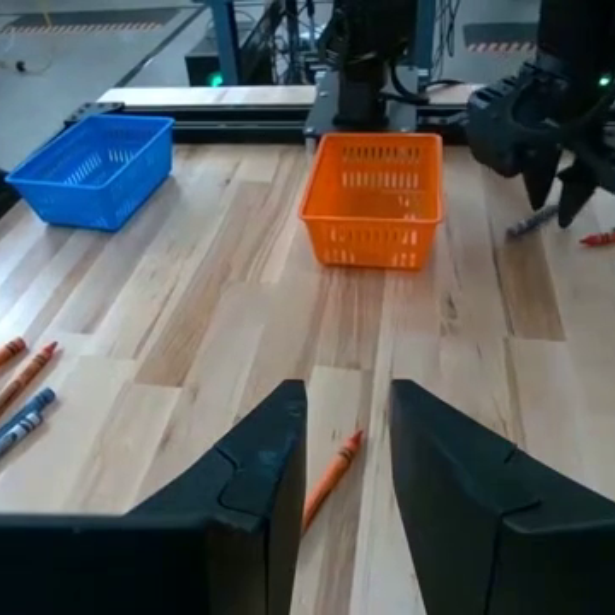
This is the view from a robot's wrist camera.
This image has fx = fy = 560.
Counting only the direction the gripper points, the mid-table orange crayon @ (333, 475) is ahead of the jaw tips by 6.9in.
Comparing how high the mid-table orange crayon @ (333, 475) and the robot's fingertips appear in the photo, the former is lower.
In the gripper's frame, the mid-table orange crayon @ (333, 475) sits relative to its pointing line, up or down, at 5.7in down.
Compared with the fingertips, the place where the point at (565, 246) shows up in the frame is higher.
